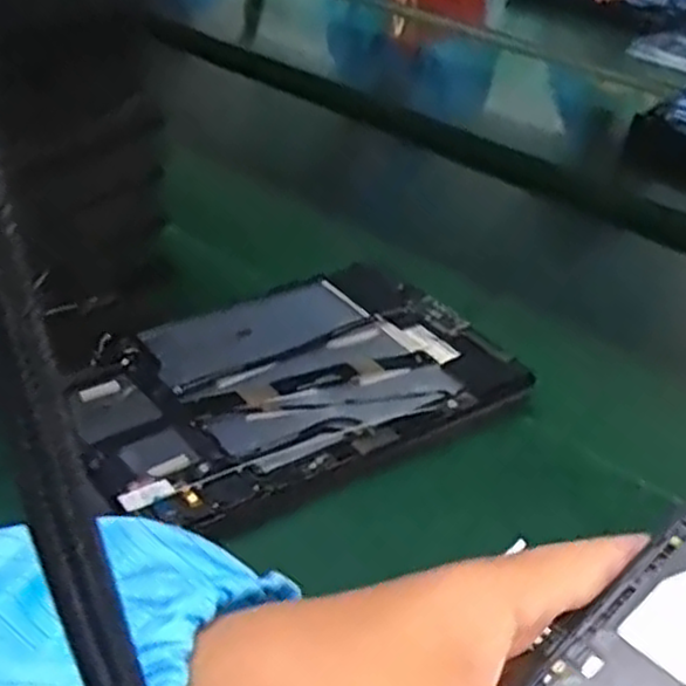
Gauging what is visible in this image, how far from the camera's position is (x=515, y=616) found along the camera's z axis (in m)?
0.182

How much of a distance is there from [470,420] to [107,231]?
0.229 meters

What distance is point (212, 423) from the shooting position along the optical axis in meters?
0.425

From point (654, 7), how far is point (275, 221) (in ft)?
2.936

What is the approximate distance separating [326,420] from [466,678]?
0.880 ft

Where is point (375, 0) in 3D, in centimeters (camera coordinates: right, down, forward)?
(5.5, -58.4, 158.6)

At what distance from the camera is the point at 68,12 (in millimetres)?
407

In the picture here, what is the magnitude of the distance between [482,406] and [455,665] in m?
0.295

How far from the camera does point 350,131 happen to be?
4.429 ft

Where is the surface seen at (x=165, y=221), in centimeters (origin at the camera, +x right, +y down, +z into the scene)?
(-10.5, -6.9, 52.2)

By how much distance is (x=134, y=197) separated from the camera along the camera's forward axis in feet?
1.633

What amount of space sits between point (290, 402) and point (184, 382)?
5.7cm

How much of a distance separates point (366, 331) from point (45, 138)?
198 mm

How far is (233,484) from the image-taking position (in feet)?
1.282

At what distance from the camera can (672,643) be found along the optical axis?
7.62 inches

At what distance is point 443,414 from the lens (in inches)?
17.60

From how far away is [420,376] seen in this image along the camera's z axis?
0.476 meters

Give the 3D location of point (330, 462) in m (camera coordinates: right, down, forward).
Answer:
(-0.006, 0.059, 0.408)
